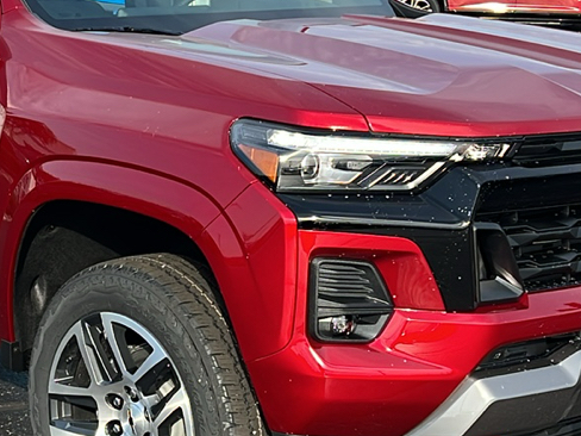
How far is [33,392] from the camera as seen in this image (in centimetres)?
407

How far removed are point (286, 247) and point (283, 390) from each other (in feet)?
1.10

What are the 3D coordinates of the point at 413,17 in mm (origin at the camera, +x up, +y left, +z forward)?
(670, -407, 5078)

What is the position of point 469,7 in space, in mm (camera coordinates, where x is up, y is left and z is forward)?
(3298, -2782, 23935)

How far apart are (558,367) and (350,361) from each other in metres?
0.52

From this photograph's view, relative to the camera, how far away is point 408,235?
3429mm

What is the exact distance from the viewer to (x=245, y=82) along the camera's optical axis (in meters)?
3.62

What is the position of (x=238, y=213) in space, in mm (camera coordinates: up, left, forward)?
(10, 122, 3485)

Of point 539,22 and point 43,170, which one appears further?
point 539,22

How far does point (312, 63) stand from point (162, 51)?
0.39 metres

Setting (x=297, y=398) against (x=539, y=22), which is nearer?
(x=297, y=398)

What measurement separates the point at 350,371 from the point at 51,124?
1.11 metres

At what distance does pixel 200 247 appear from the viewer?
358 cm

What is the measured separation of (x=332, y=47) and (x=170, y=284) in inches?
35.1

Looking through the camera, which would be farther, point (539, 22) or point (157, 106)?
point (539, 22)

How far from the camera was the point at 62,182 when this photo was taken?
3.88 metres

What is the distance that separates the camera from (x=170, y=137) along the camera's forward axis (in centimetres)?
364

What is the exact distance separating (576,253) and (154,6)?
5.23 ft

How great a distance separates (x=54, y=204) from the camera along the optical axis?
13.2 ft

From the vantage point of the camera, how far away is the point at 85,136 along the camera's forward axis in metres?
3.85

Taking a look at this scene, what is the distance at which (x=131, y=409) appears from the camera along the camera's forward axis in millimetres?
3842
